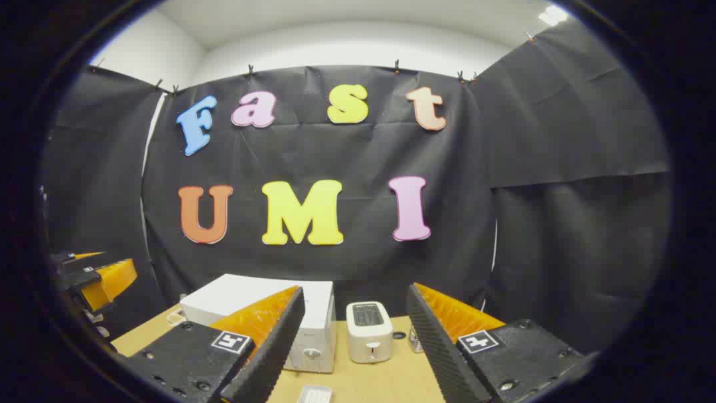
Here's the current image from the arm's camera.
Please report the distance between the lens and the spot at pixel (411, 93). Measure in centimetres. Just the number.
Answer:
96.0
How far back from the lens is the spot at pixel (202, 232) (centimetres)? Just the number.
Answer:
79.0
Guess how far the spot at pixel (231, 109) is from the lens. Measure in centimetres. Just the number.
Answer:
88.5
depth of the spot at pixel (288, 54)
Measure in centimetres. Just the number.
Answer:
95.4
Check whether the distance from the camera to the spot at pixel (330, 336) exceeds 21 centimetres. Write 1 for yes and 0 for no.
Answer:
1
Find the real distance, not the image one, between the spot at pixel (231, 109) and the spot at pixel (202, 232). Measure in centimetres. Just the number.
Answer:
72.8
